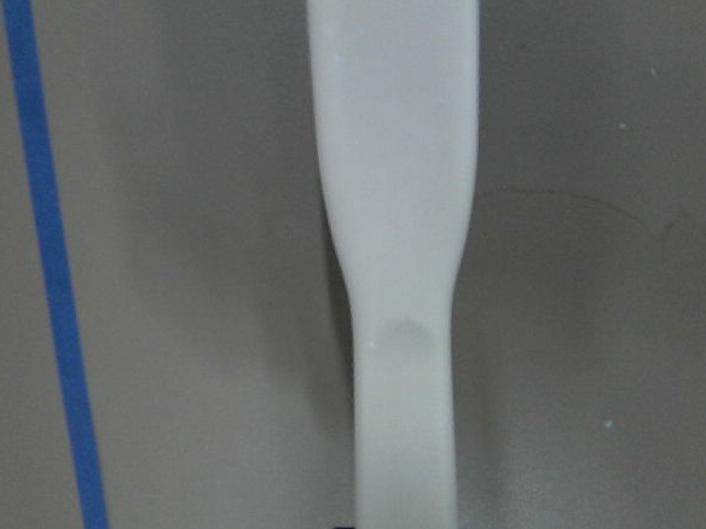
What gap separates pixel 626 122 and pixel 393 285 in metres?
0.107

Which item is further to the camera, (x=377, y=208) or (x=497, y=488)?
(x=497, y=488)

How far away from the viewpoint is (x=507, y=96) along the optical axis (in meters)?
0.183

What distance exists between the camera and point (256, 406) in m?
0.205

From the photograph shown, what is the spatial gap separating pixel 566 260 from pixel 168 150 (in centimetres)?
14.1

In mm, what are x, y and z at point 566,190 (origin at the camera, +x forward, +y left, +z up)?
(187, -72, 25)

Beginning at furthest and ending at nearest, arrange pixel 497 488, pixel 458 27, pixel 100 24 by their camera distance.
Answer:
pixel 497 488 → pixel 100 24 → pixel 458 27

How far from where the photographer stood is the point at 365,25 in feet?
0.426

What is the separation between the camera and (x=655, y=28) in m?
0.178

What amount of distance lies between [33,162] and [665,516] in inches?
10.20

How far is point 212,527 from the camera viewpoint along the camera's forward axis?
214mm

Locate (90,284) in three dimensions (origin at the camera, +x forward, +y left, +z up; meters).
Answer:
(0.200, 0.094, -0.007)

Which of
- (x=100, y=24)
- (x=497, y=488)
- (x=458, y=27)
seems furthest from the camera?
(x=497, y=488)

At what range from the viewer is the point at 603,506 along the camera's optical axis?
0.205 meters

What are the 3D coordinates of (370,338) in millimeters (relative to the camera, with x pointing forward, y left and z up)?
(133, -4, -18)

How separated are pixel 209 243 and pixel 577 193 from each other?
127mm

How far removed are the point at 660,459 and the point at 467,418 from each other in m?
0.071

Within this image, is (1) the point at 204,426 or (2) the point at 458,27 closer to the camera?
(2) the point at 458,27

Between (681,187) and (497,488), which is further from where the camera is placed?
(497,488)

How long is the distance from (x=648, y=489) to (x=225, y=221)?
0.180m

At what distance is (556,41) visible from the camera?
0.180 m

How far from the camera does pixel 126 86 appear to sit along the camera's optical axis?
18.8 cm

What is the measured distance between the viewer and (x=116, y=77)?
0.615ft
